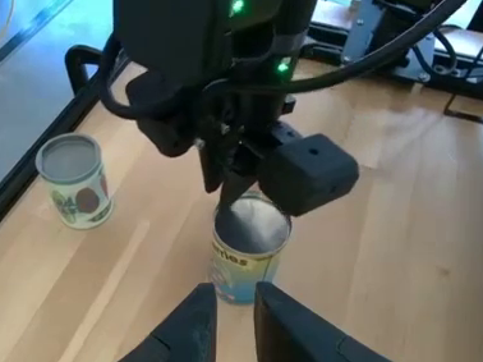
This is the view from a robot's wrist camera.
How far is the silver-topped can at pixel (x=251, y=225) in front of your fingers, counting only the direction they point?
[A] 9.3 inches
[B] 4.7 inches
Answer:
[A]
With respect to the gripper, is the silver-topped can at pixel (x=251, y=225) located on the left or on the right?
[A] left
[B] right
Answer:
[B]
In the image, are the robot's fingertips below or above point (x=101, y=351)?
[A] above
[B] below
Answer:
[A]
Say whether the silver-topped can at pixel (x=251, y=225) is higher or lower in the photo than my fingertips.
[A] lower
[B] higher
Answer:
[B]
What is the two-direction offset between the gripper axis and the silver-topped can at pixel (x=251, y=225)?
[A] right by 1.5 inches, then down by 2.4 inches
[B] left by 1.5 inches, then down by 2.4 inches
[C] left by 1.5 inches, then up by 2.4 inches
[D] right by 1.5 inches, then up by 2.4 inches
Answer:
[A]
